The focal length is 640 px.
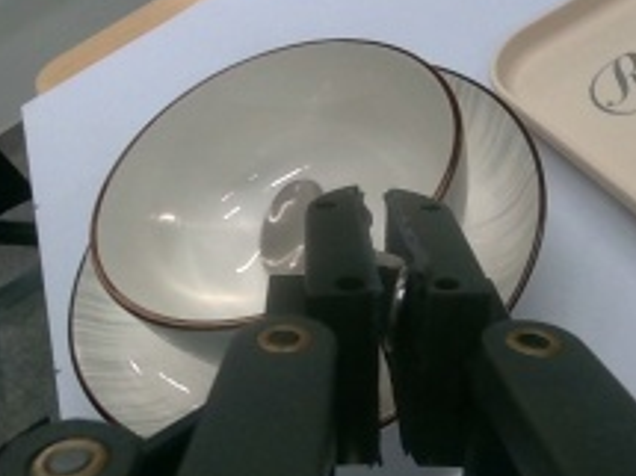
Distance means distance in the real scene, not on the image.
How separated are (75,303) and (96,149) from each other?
156 mm

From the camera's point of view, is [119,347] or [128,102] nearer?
[119,347]

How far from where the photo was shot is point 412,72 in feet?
0.66

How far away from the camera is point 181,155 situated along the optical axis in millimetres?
227

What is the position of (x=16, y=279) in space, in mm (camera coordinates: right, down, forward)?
(-677, 94, 1446)

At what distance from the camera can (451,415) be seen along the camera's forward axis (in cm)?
8.7

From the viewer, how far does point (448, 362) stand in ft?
0.28

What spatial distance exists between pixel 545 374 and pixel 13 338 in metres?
1.43

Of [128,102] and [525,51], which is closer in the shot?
[525,51]

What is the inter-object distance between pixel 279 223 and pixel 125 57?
27.3cm

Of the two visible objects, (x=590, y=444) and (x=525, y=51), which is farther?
(x=525, y=51)

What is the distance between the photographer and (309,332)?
0.08 m

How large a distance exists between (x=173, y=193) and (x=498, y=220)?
11.1 centimetres

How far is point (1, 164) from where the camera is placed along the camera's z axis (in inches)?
52.57

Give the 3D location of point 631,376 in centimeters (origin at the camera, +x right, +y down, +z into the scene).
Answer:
(9.3, 4.1, 18.7)

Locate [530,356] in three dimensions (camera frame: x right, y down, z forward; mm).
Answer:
(24, 14, 73)

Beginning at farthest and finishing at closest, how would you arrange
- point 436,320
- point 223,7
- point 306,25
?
1. point 223,7
2. point 306,25
3. point 436,320

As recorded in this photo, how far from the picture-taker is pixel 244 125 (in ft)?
0.76

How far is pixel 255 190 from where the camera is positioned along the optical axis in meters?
0.23

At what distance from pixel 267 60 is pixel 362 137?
4.3 cm

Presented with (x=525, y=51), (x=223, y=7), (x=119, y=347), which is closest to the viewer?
(x=119, y=347)

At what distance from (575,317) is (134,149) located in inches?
6.18

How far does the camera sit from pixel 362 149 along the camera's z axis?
223mm
